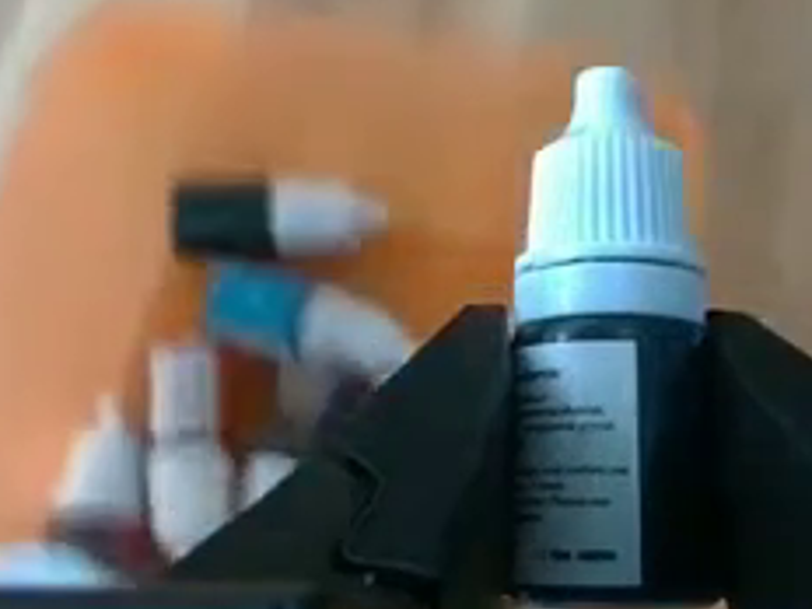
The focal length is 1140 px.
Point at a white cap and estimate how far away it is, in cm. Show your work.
Position in the image: (183, 362)
Edge pixels: (185, 344), (185, 435)
Apparent size = 435 − 344 = 91 px
True size ≈ 1.9 cm
Depth = focal length × true size ÷ apparent size = 1140 × 1.9 ÷ 91 = 23.8 cm
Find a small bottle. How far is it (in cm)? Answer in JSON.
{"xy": [190, 474], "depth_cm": 22.5}
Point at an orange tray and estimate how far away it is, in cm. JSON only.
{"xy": [176, 89], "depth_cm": 29.6}
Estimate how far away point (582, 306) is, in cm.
9.7
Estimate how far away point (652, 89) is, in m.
0.300
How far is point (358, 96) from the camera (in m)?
0.296
